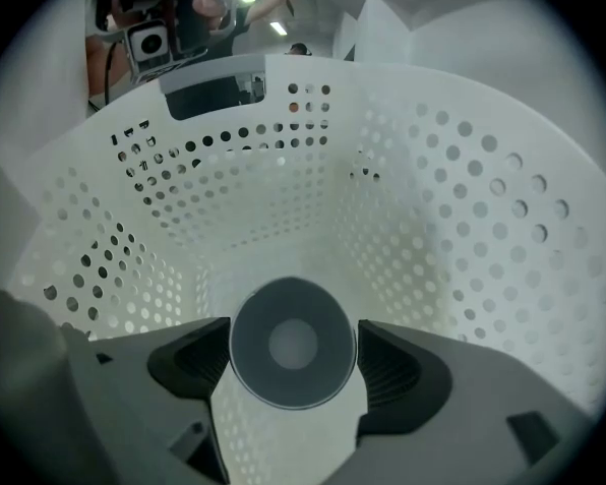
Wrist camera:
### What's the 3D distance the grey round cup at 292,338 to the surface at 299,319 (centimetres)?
1.4 cm

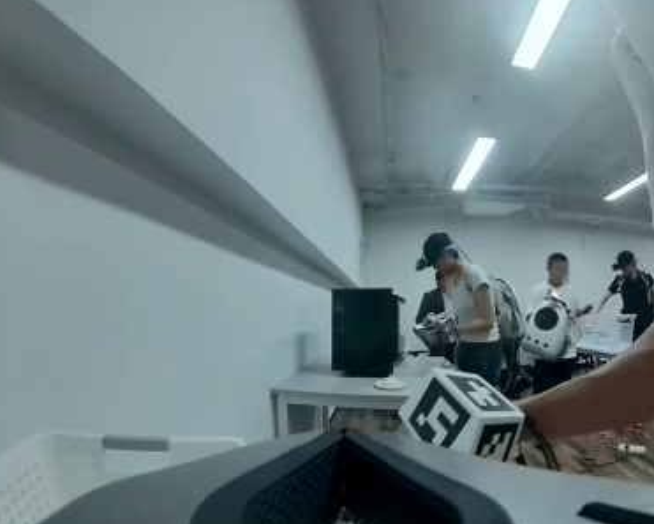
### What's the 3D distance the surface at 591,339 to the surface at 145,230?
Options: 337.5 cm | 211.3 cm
337.5 cm

